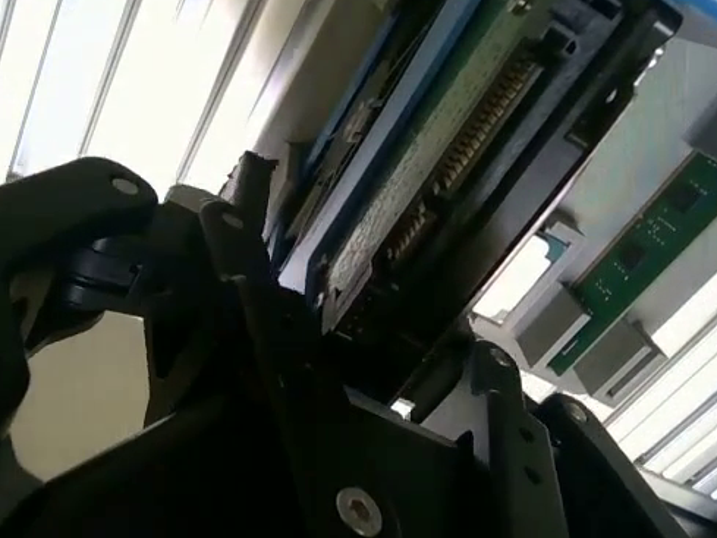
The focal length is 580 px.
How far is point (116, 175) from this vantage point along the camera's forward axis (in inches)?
4.03

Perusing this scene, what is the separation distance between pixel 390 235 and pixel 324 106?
0.123 metres

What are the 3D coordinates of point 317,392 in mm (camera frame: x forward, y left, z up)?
(82, 6, -17)

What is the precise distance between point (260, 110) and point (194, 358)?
15.1 cm

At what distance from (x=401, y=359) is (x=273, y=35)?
5.76 inches

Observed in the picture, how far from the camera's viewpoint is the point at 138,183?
0.341 ft

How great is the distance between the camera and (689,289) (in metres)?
0.273

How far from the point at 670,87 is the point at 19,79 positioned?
9.72 inches

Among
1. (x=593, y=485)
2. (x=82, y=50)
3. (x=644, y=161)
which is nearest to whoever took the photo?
(x=593, y=485)

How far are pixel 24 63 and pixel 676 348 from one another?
32.0 cm

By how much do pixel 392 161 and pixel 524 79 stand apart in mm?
37

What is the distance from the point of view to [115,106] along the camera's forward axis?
0.221 m

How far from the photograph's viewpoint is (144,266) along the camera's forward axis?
99 millimetres

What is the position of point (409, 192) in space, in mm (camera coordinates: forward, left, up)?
(110, -9, 14)

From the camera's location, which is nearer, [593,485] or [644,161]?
[593,485]

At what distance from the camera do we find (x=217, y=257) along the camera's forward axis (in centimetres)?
10.1

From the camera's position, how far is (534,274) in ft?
0.820

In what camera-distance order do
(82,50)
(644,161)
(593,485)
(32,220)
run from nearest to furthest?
(32,220), (593,485), (82,50), (644,161)

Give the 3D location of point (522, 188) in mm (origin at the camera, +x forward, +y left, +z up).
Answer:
(99, -27, 14)

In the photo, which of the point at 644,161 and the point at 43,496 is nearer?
the point at 43,496

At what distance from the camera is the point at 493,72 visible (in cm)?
10.0

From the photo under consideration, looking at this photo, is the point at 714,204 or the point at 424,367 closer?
the point at 424,367

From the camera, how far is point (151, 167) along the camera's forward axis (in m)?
0.234
